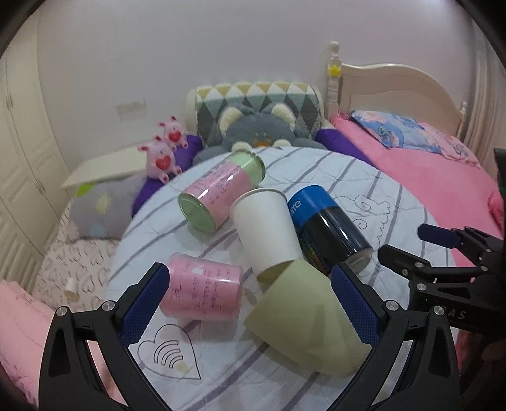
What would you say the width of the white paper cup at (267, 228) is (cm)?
5.9
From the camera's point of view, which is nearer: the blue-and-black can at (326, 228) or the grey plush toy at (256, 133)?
blue-and-black can
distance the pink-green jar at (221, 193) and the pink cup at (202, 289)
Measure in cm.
12.8
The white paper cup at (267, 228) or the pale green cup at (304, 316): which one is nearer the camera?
pale green cup
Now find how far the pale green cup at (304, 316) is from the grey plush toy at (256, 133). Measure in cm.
83.0
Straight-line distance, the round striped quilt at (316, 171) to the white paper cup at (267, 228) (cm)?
22.6
